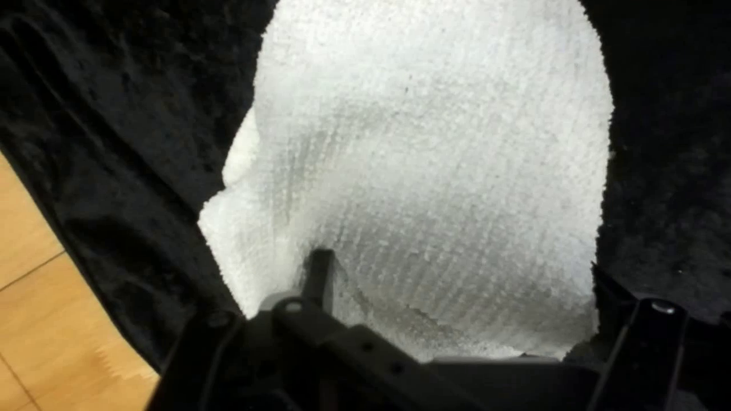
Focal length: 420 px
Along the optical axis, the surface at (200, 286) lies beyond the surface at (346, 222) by 3.2 inches.
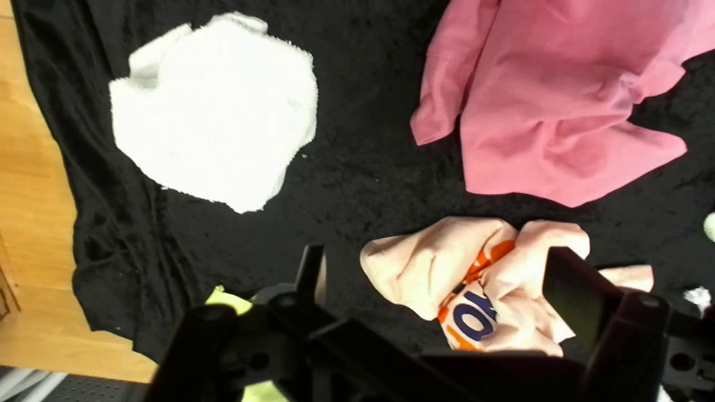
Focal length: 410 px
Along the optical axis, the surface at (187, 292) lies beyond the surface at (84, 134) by 3.3 inches.
